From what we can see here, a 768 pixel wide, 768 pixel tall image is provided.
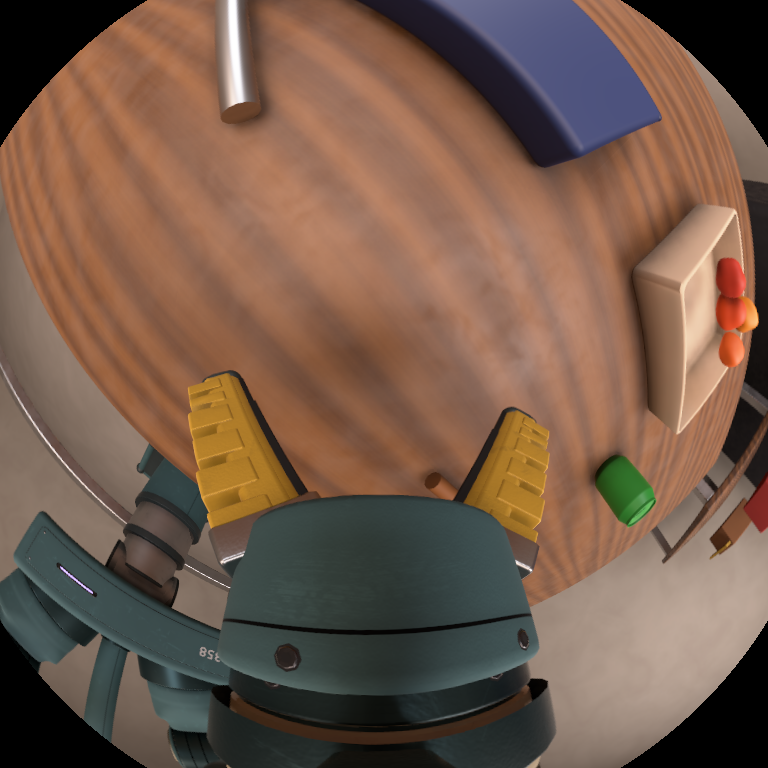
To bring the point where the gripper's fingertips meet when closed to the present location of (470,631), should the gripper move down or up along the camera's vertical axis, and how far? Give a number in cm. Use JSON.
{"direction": "down", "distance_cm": 1.8}

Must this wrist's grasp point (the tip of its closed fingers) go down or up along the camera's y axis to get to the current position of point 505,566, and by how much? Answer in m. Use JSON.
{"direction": "down", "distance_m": 0.018}

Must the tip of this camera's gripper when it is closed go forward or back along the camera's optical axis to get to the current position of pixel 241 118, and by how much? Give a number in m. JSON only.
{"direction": "back", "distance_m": 0.022}

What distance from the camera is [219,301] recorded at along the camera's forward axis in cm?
15.8

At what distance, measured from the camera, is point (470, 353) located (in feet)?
0.614

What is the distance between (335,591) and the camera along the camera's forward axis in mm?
29

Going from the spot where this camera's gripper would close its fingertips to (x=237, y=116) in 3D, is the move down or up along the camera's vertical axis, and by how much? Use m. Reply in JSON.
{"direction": "up", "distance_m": 0.181}

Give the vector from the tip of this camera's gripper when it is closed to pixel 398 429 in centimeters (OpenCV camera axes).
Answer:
(1.6, 2.1, 9.8)

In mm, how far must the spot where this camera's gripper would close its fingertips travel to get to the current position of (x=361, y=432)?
101

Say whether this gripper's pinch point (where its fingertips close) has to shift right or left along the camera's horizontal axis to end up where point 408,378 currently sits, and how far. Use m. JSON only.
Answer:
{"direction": "right", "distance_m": 0.022}

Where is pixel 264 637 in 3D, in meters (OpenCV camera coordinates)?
(-0.017, 0.035, 0.023)

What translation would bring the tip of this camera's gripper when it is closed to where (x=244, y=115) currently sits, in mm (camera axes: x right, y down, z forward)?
(-82, -183, -24)

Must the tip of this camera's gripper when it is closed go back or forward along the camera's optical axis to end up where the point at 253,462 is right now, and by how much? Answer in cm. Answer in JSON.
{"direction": "back", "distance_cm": 5.3}

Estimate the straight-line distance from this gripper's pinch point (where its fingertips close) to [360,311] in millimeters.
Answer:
82

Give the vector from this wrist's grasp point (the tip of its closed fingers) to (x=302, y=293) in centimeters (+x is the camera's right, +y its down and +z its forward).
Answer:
(-4.7, -7.3, 4.4)

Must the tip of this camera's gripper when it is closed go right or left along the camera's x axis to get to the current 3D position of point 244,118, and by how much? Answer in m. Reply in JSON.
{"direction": "left", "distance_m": 0.084}

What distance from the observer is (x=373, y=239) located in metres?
0.149

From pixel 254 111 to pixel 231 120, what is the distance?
16mm
